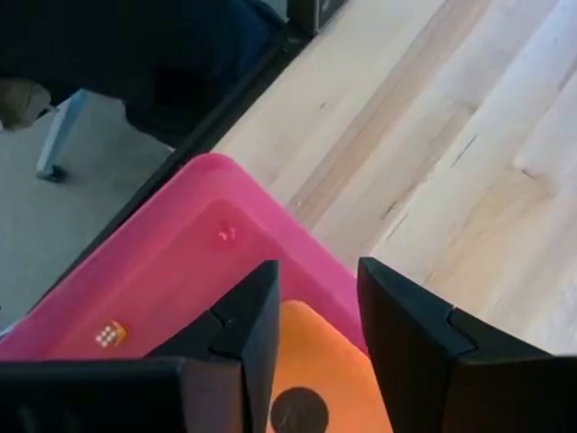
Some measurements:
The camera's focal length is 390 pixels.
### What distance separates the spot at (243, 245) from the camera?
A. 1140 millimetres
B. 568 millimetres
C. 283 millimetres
C.

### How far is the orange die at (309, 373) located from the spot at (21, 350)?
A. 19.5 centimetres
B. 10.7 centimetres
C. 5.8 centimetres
A.

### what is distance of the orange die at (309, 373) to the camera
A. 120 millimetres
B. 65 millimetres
A.

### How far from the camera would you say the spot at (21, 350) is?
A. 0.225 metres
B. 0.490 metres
A.

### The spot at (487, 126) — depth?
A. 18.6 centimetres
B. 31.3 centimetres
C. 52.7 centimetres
B.

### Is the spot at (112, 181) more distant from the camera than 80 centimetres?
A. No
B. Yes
B.

